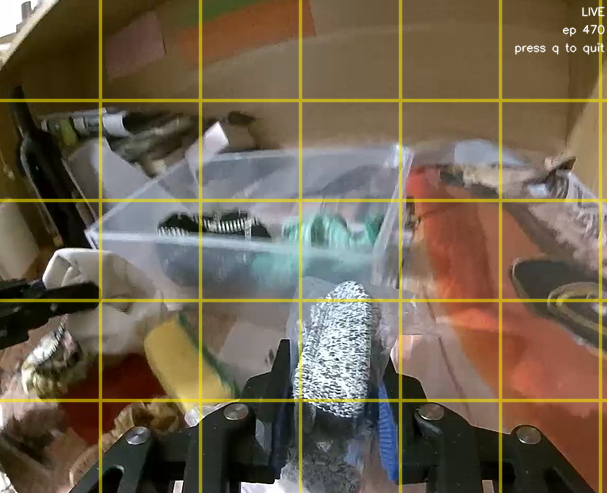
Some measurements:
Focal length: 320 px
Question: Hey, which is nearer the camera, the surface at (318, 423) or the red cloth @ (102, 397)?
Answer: The surface at (318, 423).

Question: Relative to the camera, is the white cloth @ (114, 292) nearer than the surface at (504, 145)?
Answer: Yep.

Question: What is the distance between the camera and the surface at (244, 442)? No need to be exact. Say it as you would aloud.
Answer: Three inches.

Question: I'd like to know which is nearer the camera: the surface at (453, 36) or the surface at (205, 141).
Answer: The surface at (453, 36).

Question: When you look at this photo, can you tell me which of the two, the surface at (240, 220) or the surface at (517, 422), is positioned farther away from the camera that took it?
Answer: The surface at (240, 220).

